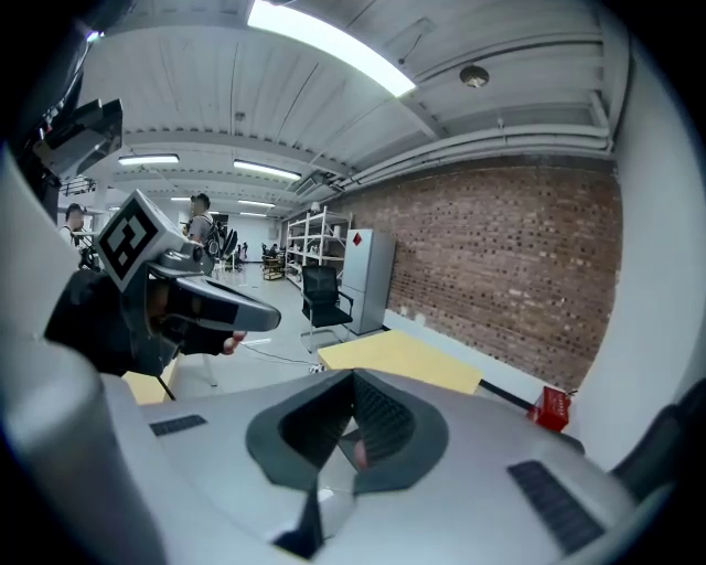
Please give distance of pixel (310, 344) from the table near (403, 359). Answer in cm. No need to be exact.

Around 132 cm, point to point.

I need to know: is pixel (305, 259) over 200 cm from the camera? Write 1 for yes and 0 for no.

1

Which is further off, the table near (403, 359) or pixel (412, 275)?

Pixel (412, 275) is farther.

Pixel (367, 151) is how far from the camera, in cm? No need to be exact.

That's 222 cm.

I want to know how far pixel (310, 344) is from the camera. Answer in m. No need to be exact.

The camera is 1.80 m from pixel (310, 344).

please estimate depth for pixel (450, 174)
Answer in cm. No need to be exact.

167 cm or so.

